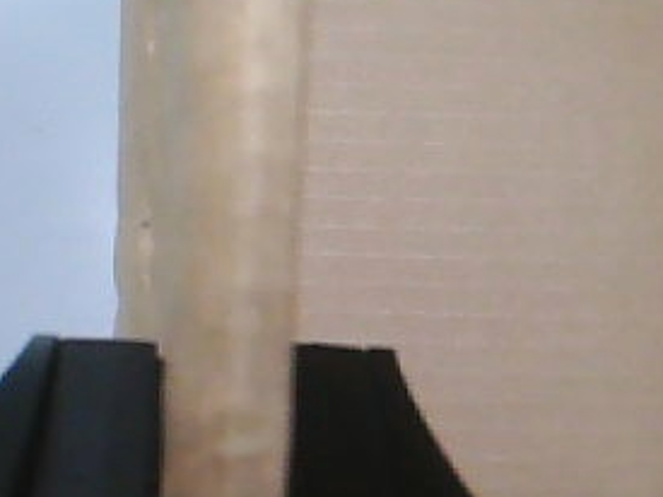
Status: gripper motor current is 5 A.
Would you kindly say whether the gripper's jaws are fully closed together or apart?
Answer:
Apart, with a gap between them
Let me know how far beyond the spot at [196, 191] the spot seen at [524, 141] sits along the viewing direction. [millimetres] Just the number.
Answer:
216
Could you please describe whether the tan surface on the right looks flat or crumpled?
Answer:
It looks flat, with faint lines running across it.
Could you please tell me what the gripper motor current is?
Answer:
The gripper motor current is 5 A.
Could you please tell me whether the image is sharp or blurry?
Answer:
Somewhat blurry
